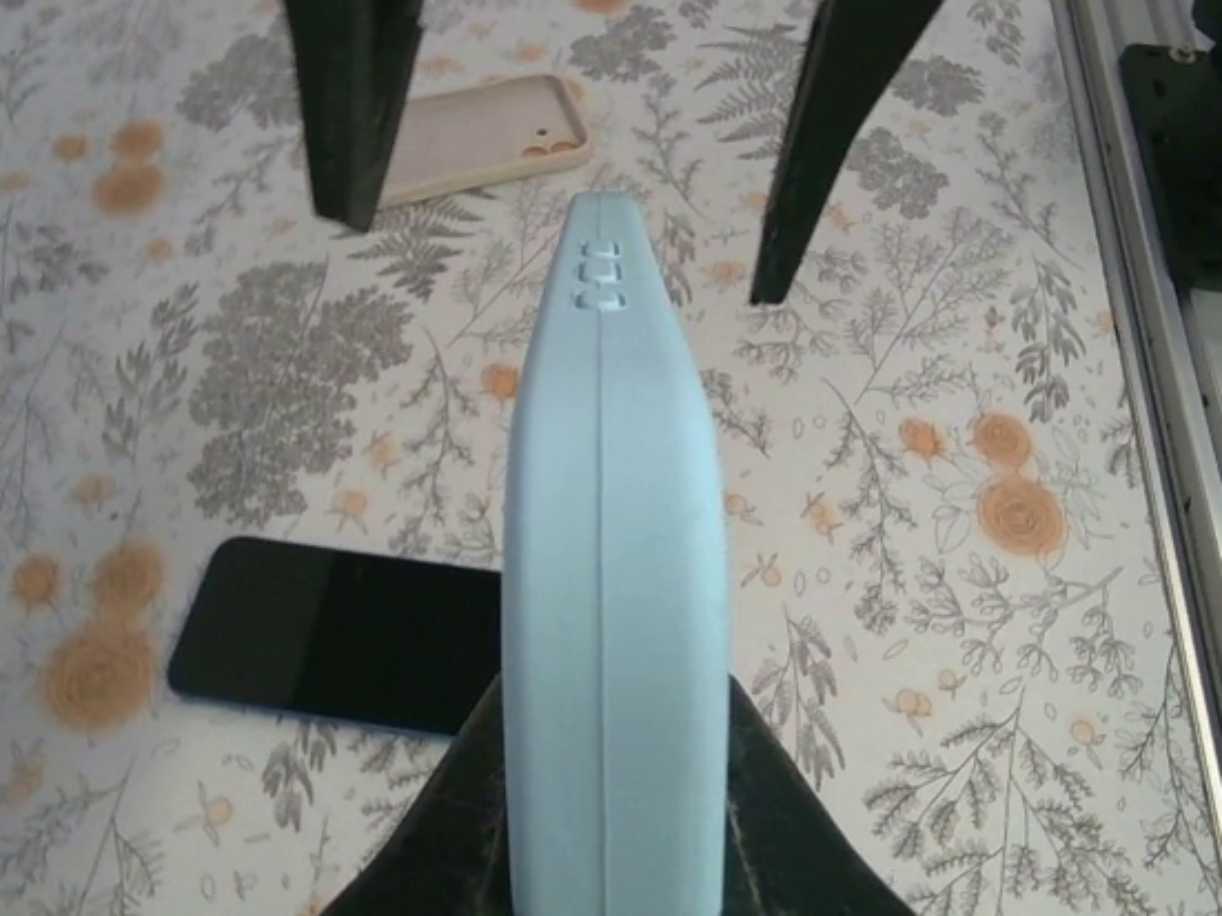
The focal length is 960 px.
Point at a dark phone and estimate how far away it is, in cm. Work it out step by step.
Location: (329, 633)
Endpoints: (326, 717), (350, 553)
Span in the image = sqrt((350 - 326)^2 + (717 - 553)^2) = 166 px
Real span ≈ 6.8 cm
Distance = focal length * real span / span in the image = 960 * 6.8 / 166 = 39.3 cm
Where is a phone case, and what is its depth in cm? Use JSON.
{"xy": [493, 134], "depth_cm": 56.7}
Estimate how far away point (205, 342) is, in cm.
48.1
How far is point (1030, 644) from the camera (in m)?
0.403
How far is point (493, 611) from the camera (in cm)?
39.8
